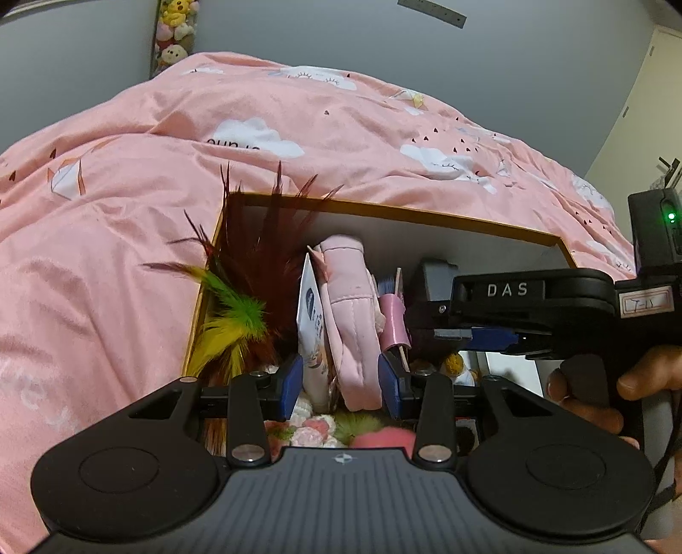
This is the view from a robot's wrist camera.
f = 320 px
Input: Say the depth of the surface at (484, 137). A rough figure will do.
Output: I'd estimate 88 cm.
Input: Say the depth of the surface at (351, 313). A rough figure will do.
Output: I'd estimate 20 cm.
Input: Say the depth of the surface at (476, 53). A rough figure will do.
Output: I'd estimate 150 cm.
Input: Say the depth of the surface at (332, 170). A rough figure will do.
Output: I'd estimate 41 cm.
Input: Say the depth of the surface at (213, 75). A rough figure will do.
Output: I'd estimate 70 cm.
Input: Say the depth of the surface at (426, 58). A rough figure will do.
Output: I'd estimate 158 cm.
